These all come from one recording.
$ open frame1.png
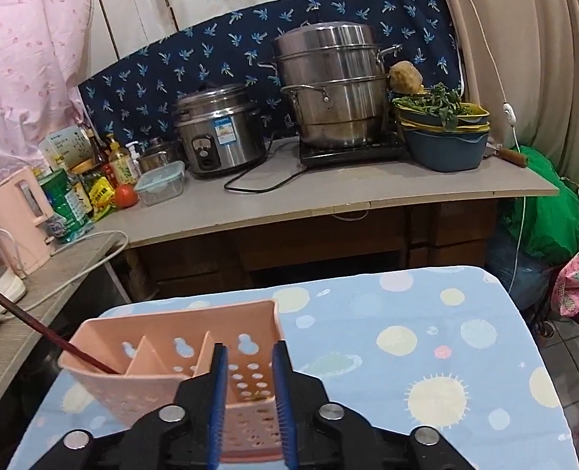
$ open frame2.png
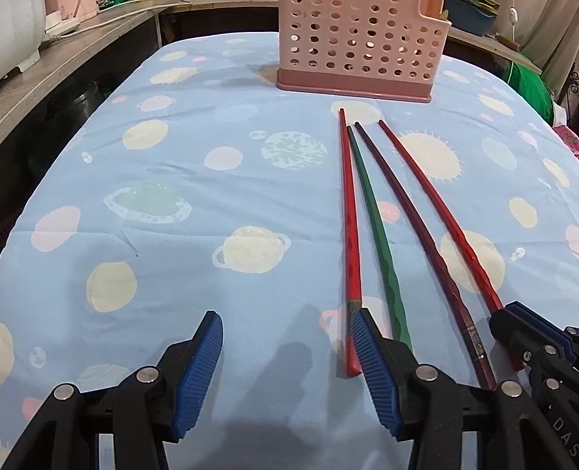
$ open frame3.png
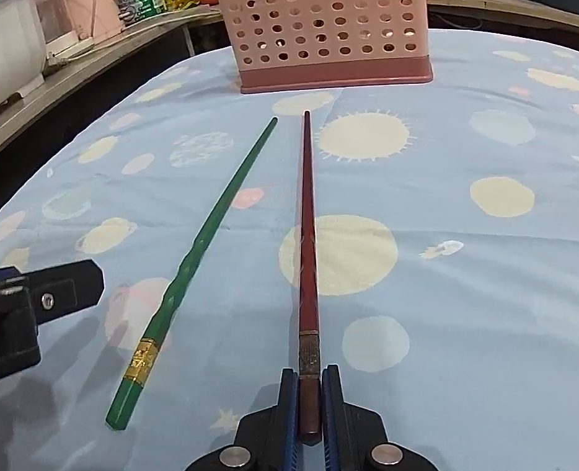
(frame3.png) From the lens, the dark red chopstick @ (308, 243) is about 171 mm away.
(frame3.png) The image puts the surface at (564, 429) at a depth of 89 mm.
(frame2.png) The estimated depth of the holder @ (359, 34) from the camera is 247 mm.
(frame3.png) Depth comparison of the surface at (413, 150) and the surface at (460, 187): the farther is the surface at (413, 150).
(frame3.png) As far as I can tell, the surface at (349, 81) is 325 mm from the camera.
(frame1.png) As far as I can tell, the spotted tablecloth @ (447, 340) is 311 mm from the camera.
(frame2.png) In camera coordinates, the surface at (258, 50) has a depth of 387 mm.
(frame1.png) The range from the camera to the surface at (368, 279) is 436 mm.
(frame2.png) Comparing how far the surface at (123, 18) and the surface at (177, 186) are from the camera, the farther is the surface at (123, 18).
